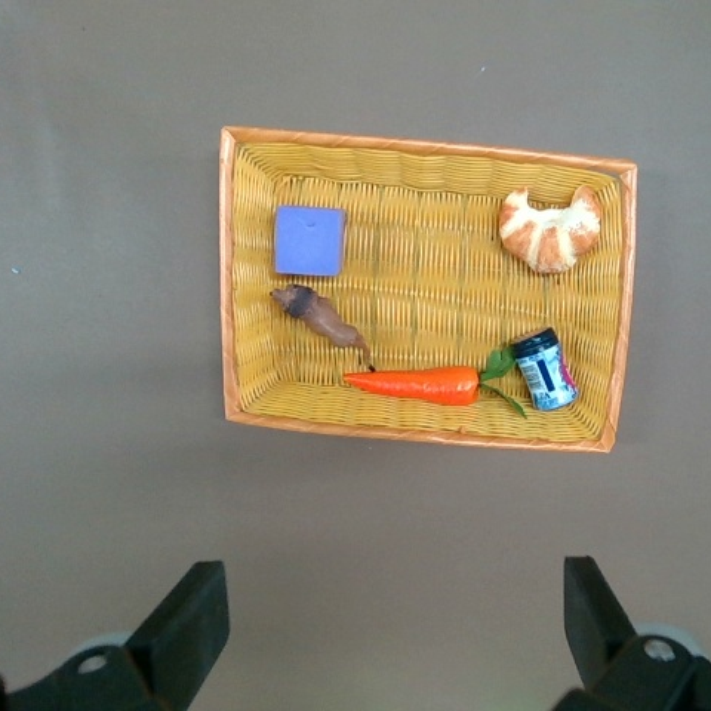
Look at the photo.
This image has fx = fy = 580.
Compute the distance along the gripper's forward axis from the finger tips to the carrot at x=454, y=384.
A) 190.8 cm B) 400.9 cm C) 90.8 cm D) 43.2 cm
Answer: D
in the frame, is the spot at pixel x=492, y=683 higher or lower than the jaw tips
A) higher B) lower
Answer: B
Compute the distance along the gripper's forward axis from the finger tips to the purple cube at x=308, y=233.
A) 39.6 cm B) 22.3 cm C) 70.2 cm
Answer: A
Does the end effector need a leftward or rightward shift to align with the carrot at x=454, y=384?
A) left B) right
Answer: B
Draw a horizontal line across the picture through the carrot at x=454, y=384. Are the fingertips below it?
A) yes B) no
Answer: A
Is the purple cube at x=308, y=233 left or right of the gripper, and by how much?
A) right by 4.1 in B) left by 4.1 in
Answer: B
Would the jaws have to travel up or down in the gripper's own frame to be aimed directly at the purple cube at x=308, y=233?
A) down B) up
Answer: B
